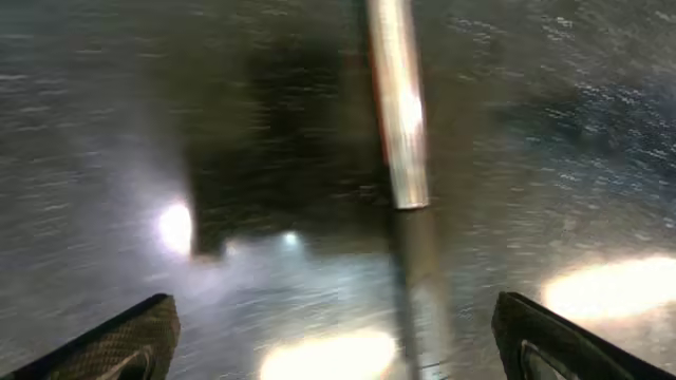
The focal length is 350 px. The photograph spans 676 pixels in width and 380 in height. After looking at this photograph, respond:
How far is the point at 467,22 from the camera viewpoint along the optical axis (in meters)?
0.140

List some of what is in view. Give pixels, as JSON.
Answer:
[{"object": "shiny metal shaft", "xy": [396, 106]}]

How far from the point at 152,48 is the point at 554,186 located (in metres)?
0.175

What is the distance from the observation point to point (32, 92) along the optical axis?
0.368 ft

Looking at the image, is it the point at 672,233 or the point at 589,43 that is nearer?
the point at 589,43

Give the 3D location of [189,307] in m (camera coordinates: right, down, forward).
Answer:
(-0.058, 0.045, 0.136)

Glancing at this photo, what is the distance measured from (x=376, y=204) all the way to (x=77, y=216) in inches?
4.37

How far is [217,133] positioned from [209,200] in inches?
0.97

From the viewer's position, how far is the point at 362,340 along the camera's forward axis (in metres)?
0.152

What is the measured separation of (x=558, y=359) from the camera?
0.235 ft

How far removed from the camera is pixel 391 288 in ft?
0.488

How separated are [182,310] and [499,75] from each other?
0.162m

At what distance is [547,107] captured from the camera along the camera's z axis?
15.3 cm

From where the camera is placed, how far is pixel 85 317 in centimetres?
13.2

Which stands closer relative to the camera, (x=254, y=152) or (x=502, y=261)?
(x=254, y=152)

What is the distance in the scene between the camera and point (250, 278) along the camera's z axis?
0.137 metres

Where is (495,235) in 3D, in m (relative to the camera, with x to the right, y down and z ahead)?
(0.074, 0.020, 0.159)

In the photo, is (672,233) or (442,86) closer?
(442,86)
